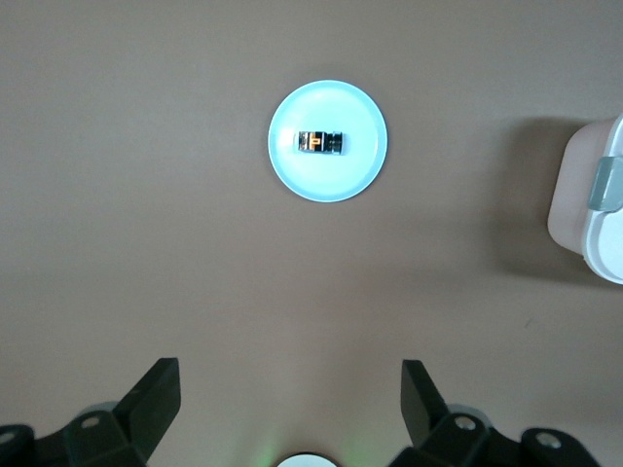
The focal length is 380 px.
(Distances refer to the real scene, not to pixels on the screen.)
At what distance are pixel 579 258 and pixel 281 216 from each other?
499 millimetres

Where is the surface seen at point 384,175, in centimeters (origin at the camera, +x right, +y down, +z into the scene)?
(11.4, -10.1, 61.2)

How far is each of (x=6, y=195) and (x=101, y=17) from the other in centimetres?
34.3

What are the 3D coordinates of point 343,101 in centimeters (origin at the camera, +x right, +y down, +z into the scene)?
(4.4, -21.1, 58.5)

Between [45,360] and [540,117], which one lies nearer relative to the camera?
[540,117]

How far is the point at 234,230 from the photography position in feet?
2.104

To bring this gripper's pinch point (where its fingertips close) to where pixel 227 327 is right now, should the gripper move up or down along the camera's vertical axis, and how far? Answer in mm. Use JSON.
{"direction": "down", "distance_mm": 98}

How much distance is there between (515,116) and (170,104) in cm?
54.8

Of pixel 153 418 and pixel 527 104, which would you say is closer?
pixel 153 418

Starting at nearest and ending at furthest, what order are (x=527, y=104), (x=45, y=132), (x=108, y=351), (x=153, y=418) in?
(x=153, y=418)
(x=527, y=104)
(x=45, y=132)
(x=108, y=351)

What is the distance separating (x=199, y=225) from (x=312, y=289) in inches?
8.80

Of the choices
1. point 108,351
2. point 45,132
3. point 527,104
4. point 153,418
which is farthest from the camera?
point 108,351

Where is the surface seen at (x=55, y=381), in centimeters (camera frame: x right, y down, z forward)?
(-49.3, 27.5, 71.2)

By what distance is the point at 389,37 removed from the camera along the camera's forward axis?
0.573 metres

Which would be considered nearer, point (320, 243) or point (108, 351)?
point (320, 243)

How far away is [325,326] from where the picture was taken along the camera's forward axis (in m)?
0.664

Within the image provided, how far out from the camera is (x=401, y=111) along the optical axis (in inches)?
23.33

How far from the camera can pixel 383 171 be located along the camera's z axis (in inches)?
24.06

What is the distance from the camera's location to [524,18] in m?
0.559

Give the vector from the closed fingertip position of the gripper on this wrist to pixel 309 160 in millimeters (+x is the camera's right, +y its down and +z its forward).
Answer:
(1, -187, 442)

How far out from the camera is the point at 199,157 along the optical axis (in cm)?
62.1

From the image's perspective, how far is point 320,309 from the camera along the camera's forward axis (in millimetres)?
659

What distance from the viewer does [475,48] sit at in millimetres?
570

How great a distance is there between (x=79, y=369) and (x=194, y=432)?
0.247 meters

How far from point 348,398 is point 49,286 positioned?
0.580 meters

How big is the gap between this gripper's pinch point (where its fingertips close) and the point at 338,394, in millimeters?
572

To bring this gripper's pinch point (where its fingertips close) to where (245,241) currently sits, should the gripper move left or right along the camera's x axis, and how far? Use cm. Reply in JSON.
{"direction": "left", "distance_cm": 10.7}
